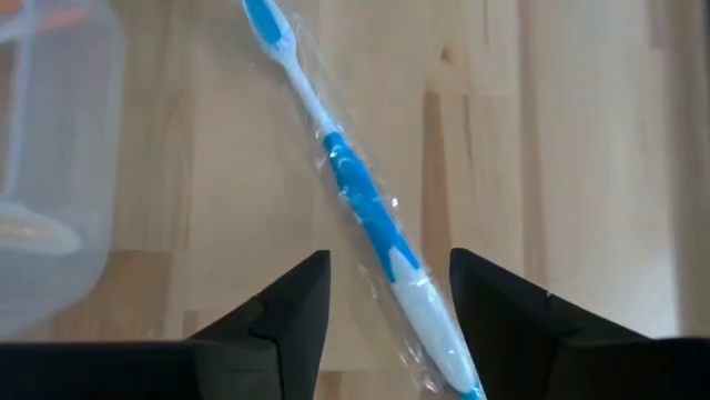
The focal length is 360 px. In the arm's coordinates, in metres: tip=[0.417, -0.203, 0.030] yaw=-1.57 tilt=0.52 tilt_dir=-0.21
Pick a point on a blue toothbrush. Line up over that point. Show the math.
Blue toothbrush: at (361, 206)
Going straight down, the gripper lands at: (380, 258)
Error right in the image ≈ -0.008 m
Error up in the image ≈ 0.020 m
Image right, in the arm's axes = (cos(yaw), sin(yaw)) = (cos(-1.57), sin(-1.57)) = (0.001, -1.000)
Image up, in the arm's axes = (-sin(yaw), cos(yaw)) = (1.000, 0.001)
Move = error right × image right + error up × image up = -0.008 × (0.001, -1.000) + 0.020 × (1.000, 0.001) = (0.020, 0.008) m
New position = tip + move = (0.417, -0.203) + (0.020, 0.008) = (0.437, -0.195) m
Length of the move = √(0.020² + 0.008²) = 0.022 m
Lined up already (within 0.02 m)? 0.022 ≥ 0.02, so no
